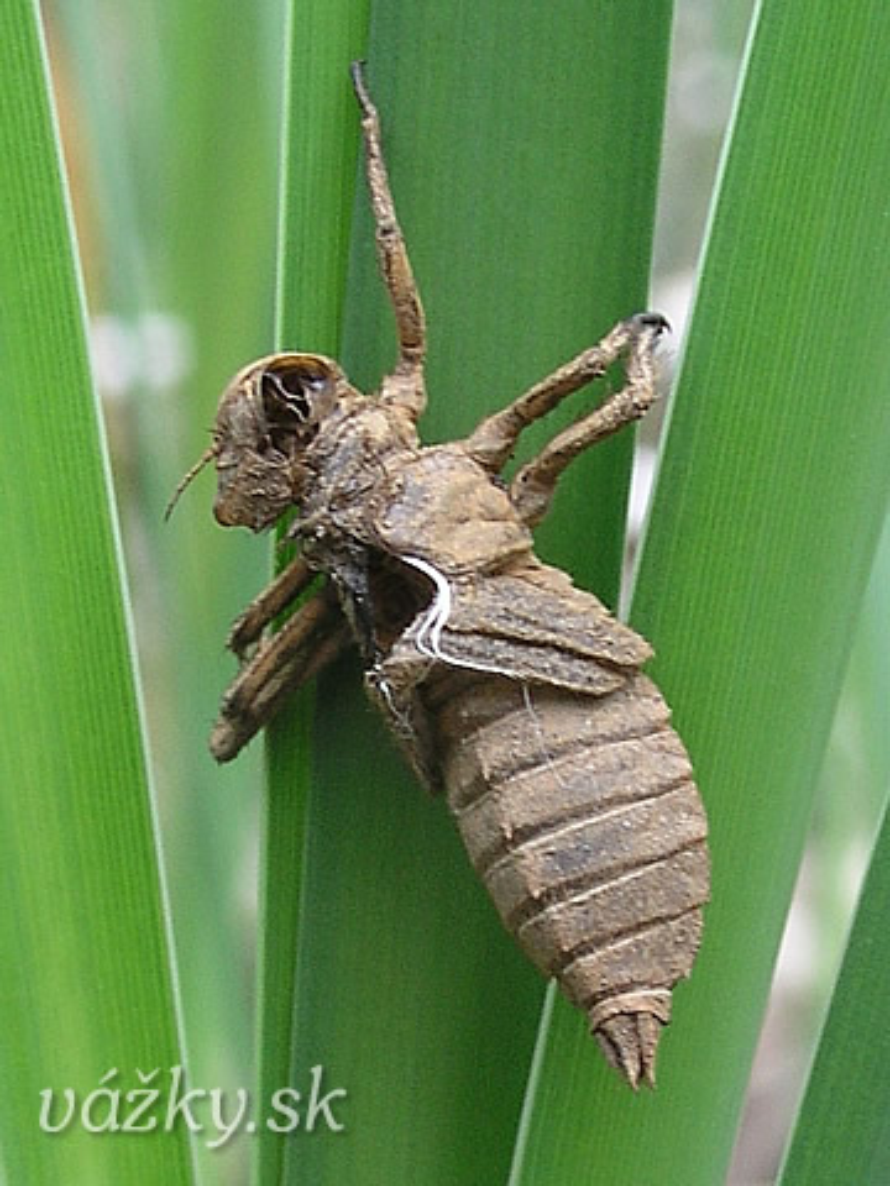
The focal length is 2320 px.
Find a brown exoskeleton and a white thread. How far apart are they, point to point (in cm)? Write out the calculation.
Brown exoskeleton: at (480, 643), depth ≈ 7.1 cm
White thread: at (438, 623), depth ≈ 7.1 cm
Offset across the image ≈ 0.1 cm
Depth offset = 7.1 - 7.1 = 0.0 cm
Straight-line distance = sqrt(offset across the image^2 + depth offset^2) = sqrt(0.1^2 + 0.0^2) = 0.1 cm
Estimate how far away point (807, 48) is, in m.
0.062
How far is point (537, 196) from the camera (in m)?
0.067
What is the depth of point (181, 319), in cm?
8.7
